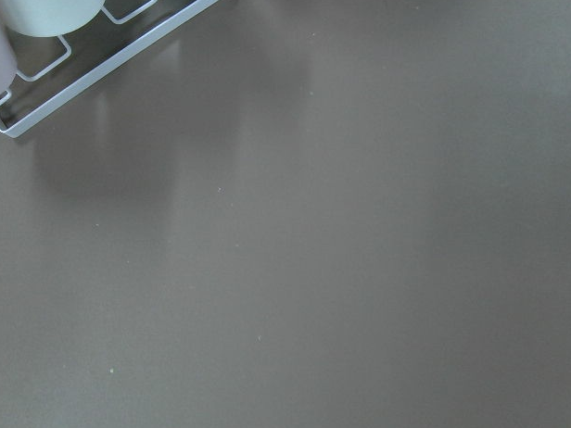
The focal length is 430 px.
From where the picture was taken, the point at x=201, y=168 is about 0.363m away.
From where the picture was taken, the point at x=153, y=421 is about 0.335m away.
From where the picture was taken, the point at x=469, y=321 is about 0.340m away.
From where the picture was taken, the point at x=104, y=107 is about 0.372m away.
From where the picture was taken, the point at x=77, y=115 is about 0.371m away.
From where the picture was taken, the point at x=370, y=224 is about 0.352m away.
